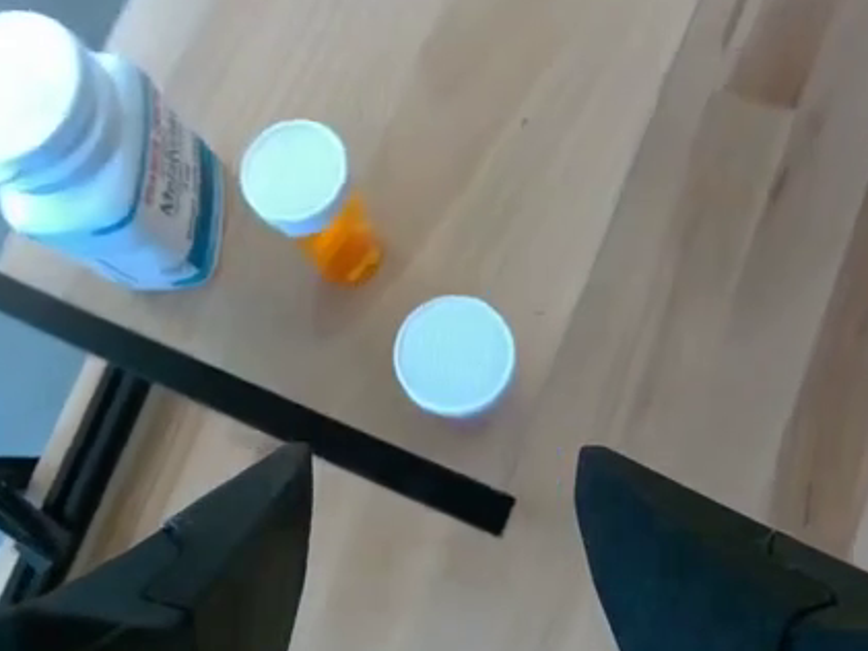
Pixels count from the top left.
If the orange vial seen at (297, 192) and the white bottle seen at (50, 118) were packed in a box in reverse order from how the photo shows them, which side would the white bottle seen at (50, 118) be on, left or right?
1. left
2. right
2. right
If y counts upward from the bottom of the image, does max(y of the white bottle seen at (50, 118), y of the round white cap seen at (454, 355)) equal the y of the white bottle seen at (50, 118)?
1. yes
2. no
1. yes
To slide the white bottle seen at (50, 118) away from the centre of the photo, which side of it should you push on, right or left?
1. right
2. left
1. right
